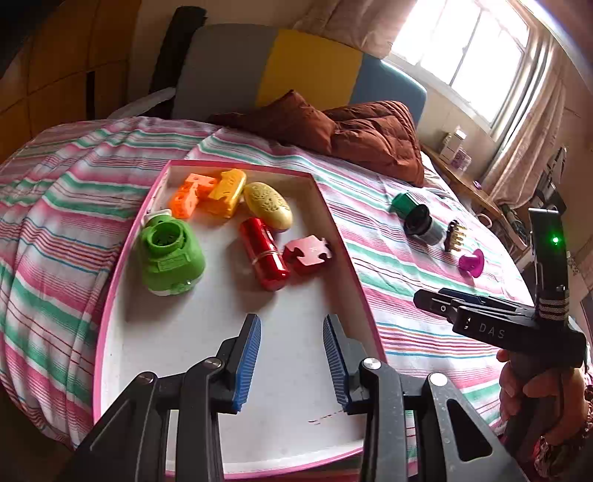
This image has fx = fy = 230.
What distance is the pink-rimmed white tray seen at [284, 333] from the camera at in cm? 16.8
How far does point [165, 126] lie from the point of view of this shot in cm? 36.4
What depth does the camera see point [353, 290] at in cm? 18.8
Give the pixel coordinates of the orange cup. No orange cup in view.
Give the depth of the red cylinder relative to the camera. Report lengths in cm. 18.2
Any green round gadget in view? Yes.
